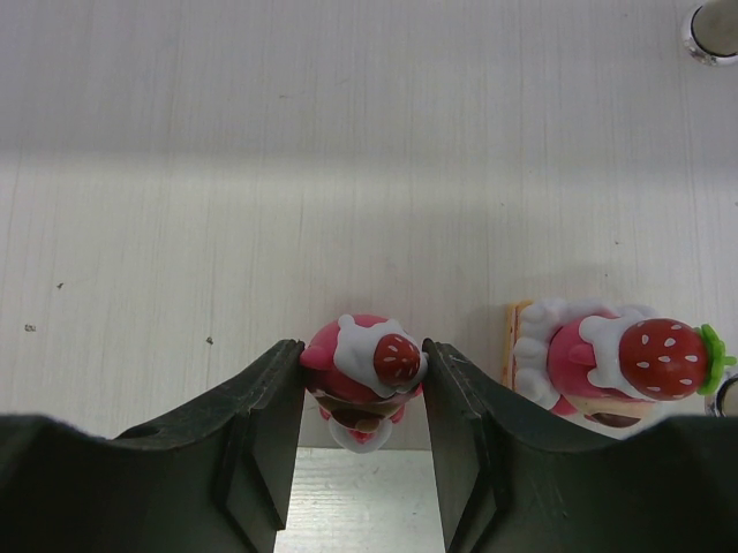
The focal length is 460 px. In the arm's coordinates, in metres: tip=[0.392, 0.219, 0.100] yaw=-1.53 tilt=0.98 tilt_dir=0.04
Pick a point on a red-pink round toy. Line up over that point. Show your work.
Red-pink round toy: pixel (367, 368)
Spot straight below the gripper: (357, 331)
Error right in the picture ≈ 0.004 m
Error up in the picture ≈ -0.009 m
Picture right, in the arm's axes = (cos(yaw), sin(yaw)) = (cos(-1.53), sin(-1.53)) = (0.041, -0.999)
Picture up, in the arm's axes = (-sin(yaw), cos(yaw)) = (0.999, 0.041)
Move = error right * picture right + error up * picture up = 0.004 * (0.041, -0.999) + (-0.009) * (0.999, 0.041) = (-0.009, -0.004) m
New position = tip + move = (0.392, 0.219) + (-0.009, -0.004) = (0.383, 0.215) m
Length of the move = sqrt((-0.009)^2 + (-0.004)^2) = 0.010 m
Lined up already (within 0.02 m)? 0.010 < 0.02, so yes
